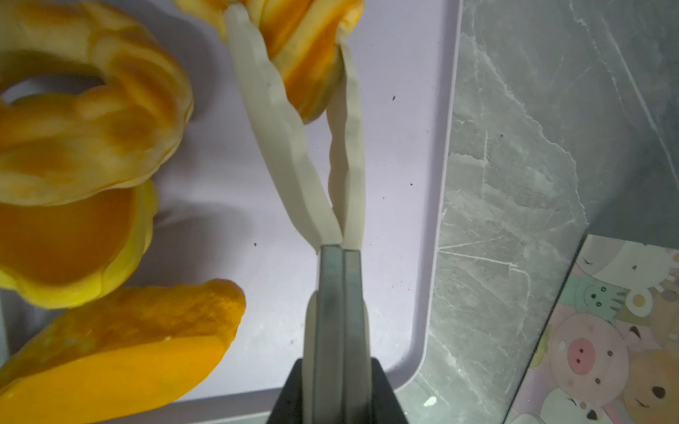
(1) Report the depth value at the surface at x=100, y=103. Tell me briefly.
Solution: I'd say 4.1 inches.
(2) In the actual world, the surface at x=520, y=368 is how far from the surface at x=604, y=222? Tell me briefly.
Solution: roughly 6.3 inches
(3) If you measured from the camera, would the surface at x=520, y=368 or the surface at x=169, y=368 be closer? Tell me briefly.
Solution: The surface at x=169, y=368, I think.
